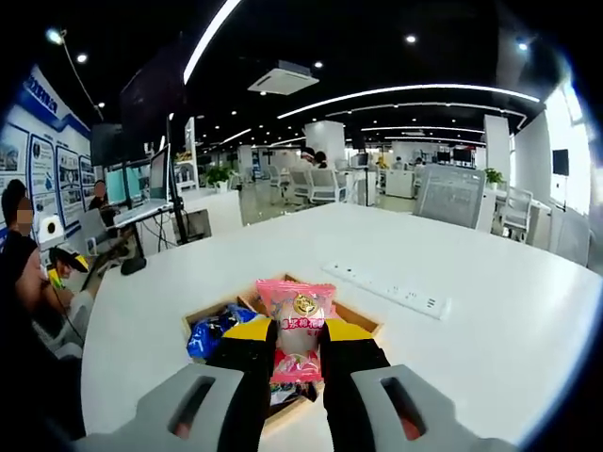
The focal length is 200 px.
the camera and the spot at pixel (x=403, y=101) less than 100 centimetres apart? No
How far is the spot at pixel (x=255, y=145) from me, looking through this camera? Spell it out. Five hundred two centimetres
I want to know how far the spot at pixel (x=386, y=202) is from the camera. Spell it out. Four hundred twenty-three centimetres
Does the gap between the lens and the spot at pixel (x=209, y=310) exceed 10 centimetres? Yes
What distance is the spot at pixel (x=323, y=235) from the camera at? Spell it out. Sixty-four centimetres
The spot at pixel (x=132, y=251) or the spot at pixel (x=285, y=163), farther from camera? The spot at pixel (x=285, y=163)
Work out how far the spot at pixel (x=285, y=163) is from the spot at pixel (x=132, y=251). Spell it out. Four hundred fifteen centimetres
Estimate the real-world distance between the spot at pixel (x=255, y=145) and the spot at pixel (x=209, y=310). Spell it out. Five hundred forty-four centimetres
